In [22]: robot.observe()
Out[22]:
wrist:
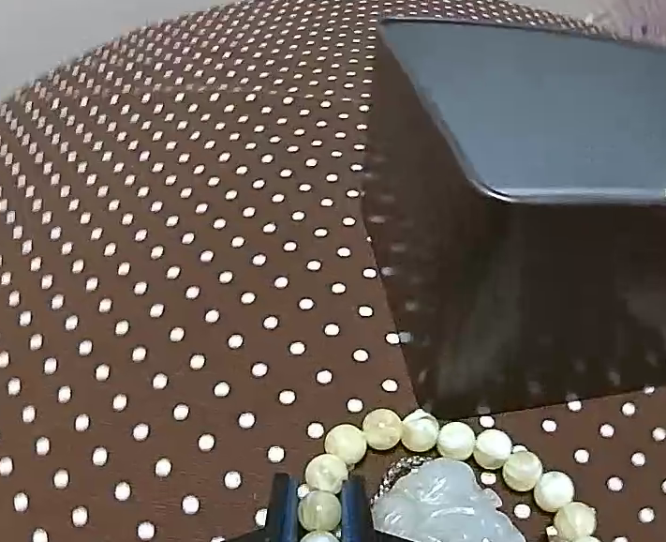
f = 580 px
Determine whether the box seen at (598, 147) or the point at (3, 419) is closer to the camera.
box seen at (598, 147)
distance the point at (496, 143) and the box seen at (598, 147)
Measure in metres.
0.024
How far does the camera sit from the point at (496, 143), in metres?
0.112
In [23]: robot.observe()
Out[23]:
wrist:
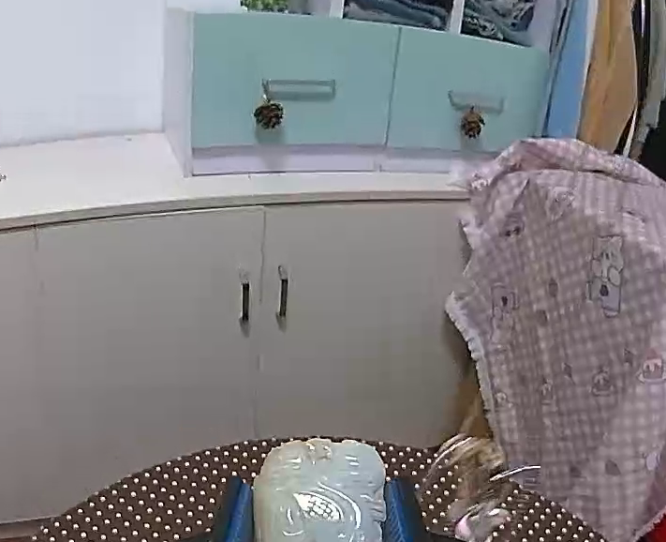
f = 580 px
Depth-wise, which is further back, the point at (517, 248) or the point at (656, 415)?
point at (517, 248)
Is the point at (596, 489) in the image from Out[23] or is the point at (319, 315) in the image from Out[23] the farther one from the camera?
point at (319, 315) in the image from Out[23]
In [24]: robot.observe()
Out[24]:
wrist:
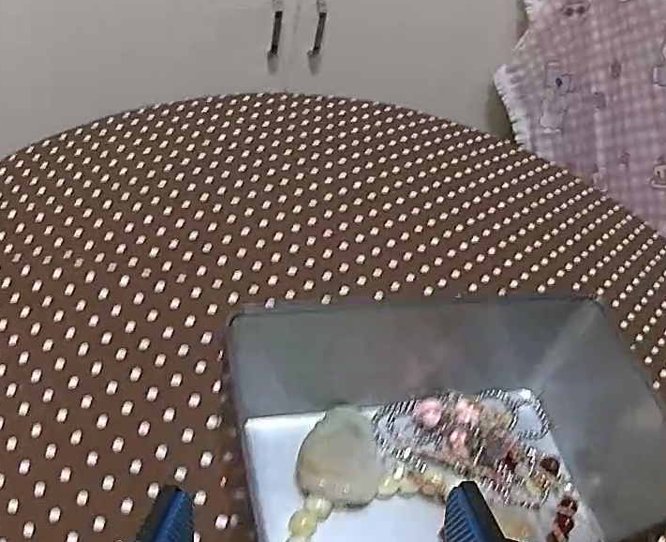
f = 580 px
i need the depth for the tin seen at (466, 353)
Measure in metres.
0.211
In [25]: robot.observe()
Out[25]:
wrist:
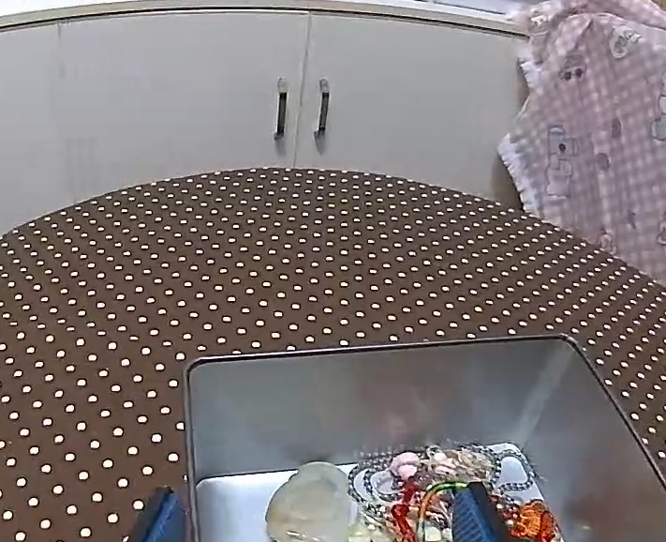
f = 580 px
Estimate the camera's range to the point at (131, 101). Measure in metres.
0.819
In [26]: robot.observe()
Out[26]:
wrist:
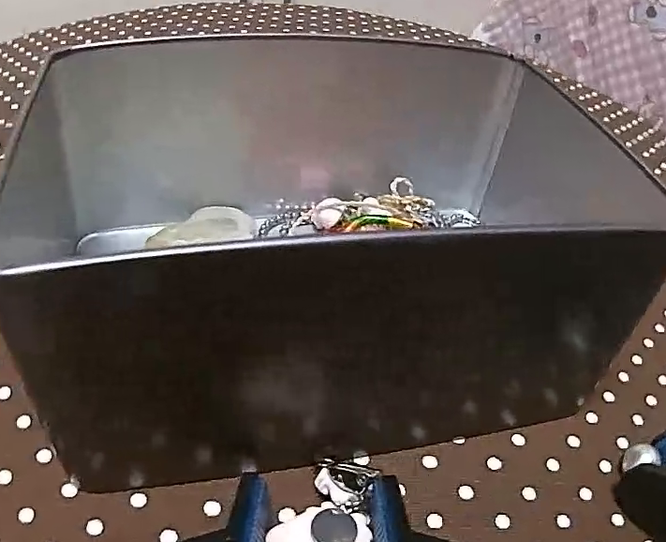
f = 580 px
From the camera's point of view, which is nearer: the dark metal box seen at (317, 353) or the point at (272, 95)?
dark metal box seen at (317, 353)
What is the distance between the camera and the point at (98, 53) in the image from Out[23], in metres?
1.146
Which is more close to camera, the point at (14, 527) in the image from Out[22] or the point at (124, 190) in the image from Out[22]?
point at (14, 527) in the image from Out[22]
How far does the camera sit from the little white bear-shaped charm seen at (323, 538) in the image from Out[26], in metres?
0.111
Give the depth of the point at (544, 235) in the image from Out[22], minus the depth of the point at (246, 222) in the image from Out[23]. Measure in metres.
-0.840
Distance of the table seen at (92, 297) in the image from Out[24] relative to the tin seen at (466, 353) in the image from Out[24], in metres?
0.162
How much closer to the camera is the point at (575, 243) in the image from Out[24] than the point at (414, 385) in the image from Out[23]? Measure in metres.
0.905
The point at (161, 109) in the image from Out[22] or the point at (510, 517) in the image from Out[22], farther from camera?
point at (161, 109) in the image from Out[22]
